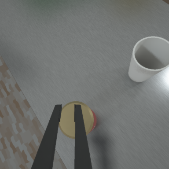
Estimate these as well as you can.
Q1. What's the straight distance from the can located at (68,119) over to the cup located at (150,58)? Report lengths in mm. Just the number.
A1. 241

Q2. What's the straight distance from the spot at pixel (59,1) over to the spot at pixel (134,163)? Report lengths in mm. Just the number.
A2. 557

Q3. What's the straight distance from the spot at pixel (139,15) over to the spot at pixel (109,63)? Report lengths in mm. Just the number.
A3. 181

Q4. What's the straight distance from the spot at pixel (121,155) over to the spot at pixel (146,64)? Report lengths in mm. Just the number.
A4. 234

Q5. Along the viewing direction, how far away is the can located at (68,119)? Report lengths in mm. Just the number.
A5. 229

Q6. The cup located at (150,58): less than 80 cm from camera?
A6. Yep.

